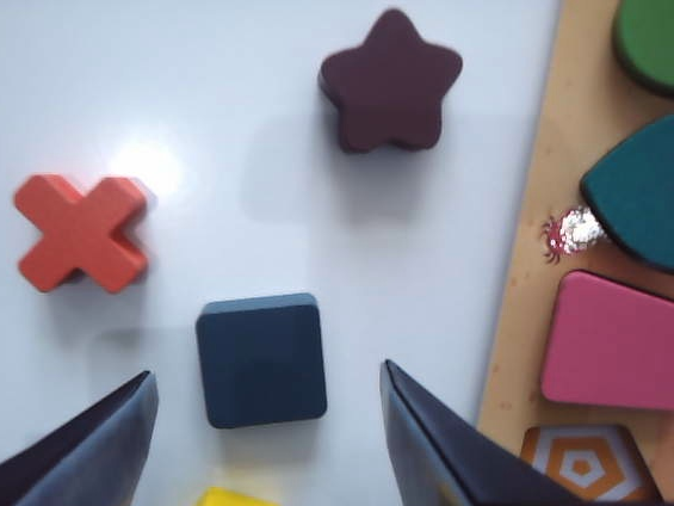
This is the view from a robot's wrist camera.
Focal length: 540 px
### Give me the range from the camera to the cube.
0.134 metres

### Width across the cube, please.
0.031 metres

